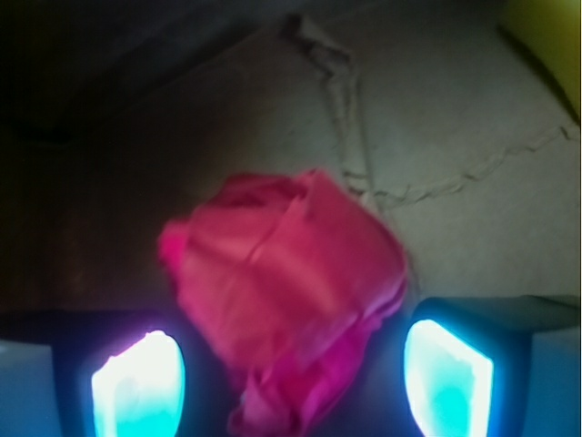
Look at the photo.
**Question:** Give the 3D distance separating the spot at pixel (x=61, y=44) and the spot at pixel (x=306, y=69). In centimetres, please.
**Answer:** Somewhere around 7.3 centimetres.

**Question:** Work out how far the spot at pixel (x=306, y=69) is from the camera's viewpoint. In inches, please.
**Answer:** Somewhere near 3.7 inches.

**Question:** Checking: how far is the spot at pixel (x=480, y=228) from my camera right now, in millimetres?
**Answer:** Roughly 83 millimetres.

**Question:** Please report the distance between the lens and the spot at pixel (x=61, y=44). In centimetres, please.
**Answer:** Depth: 7.9 centimetres.

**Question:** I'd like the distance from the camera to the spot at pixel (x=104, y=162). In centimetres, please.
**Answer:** Somewhere near 10.4 centimetres.

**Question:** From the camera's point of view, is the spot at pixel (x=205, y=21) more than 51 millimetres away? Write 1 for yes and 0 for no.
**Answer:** 1

